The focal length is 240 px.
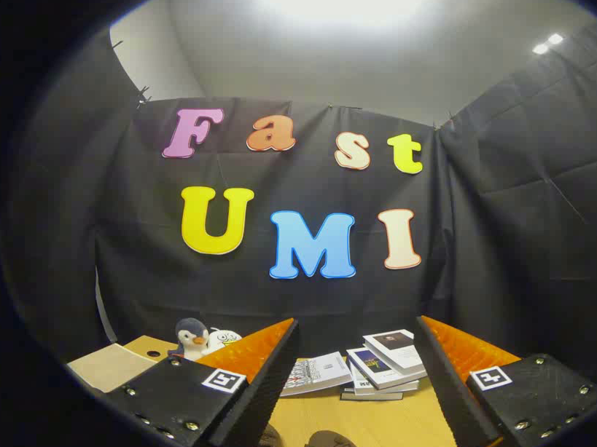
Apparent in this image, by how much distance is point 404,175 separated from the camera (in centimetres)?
107.7

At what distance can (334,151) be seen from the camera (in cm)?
109.1

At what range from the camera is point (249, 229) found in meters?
0.98

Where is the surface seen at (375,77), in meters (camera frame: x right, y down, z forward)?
(0.603, -1.571, 1.747)

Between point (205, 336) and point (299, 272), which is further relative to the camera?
point (299, 272)

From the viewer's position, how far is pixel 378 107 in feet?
6.65

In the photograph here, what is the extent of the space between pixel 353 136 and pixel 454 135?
52.8 cm

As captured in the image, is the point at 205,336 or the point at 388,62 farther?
the point at 388,62

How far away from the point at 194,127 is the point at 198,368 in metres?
1.27

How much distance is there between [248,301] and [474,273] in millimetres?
895

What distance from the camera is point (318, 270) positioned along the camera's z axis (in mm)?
953

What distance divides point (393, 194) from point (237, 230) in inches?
28.45

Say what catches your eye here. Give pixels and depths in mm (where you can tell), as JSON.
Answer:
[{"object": "toy penguin", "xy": [192, 338], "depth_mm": 545}, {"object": "pale box", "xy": [111, 365]}, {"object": "wooden tabletop", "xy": [388, 429]}]

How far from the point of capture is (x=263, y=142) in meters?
1.08

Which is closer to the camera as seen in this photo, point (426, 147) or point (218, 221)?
point (218, 221)

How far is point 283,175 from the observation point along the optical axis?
104.3 centimetres

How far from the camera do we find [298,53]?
5.512ft

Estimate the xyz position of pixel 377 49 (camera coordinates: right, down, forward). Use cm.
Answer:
(53.3, -174.0, 144.3)
